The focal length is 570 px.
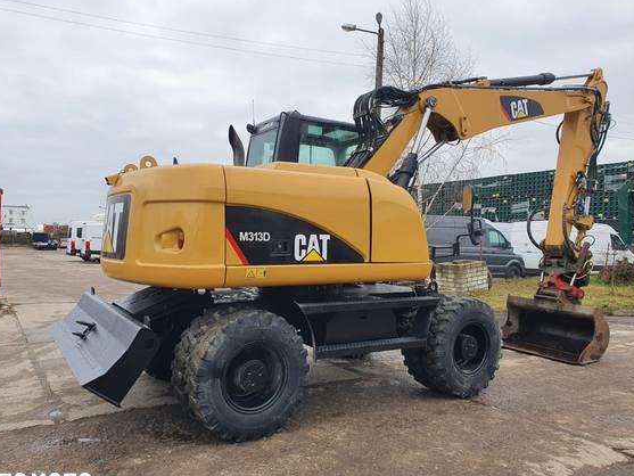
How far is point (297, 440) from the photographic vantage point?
4.30 meters

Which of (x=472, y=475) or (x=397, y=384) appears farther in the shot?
(x=397, y=384)

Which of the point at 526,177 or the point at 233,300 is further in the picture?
the point at 526,177

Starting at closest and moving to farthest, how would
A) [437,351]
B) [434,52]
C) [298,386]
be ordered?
[298,386], [437,351], [434,52]

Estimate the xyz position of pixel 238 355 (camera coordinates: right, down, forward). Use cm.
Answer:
(-59, 88, 428)

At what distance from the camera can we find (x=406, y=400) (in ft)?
17.8

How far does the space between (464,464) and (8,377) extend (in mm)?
4700

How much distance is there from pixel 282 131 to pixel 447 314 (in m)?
2.32

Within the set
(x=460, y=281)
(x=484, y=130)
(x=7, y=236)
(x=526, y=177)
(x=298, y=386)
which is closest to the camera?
(x=298, y=386)

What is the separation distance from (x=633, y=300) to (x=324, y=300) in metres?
11.6

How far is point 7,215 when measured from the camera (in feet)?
181

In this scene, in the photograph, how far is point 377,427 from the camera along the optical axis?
462 cm

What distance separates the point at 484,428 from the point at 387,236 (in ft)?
5.78

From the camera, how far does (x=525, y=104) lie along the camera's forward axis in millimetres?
6898

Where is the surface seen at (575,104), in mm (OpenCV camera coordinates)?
(3345, -1732, 7479)

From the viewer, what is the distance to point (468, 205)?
18.8 ft

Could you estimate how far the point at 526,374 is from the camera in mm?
6578

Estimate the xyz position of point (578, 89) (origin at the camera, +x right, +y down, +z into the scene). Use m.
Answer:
(3.37, -1.91, 7.45)

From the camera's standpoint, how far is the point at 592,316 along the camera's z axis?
696 cm

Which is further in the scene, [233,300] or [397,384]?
[397,384]

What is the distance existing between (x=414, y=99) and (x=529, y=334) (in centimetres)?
375

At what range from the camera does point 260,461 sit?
12.7 ft

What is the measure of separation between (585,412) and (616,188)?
24.1m
